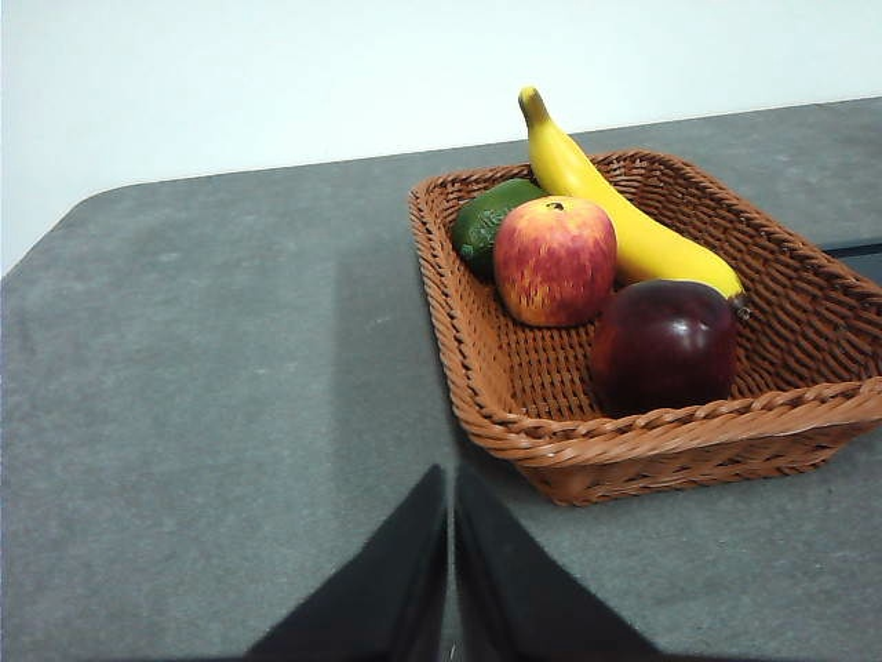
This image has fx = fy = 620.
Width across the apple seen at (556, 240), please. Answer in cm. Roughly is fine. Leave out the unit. 7
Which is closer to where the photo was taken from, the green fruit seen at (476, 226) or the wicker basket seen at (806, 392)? wicker basket
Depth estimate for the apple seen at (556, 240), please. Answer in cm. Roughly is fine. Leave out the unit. 33
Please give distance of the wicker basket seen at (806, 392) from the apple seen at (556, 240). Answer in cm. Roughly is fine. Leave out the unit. 14
